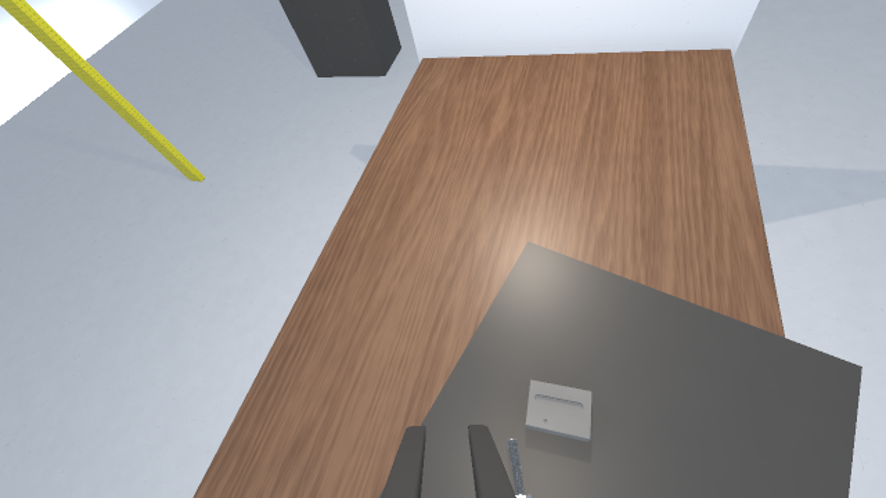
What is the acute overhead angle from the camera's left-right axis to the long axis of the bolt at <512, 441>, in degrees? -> 86°.
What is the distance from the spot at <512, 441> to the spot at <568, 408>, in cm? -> 7.4 centimetres.
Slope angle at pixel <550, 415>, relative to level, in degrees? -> 2°.
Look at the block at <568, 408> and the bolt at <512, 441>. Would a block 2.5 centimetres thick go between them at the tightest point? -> No.
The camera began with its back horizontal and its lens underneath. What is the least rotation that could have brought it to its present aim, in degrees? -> 35°.
